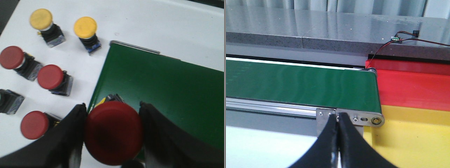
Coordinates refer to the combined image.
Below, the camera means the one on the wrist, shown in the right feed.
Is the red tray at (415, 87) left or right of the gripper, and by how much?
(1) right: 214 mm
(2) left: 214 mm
(1)
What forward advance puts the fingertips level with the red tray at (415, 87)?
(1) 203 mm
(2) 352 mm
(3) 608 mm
(2)
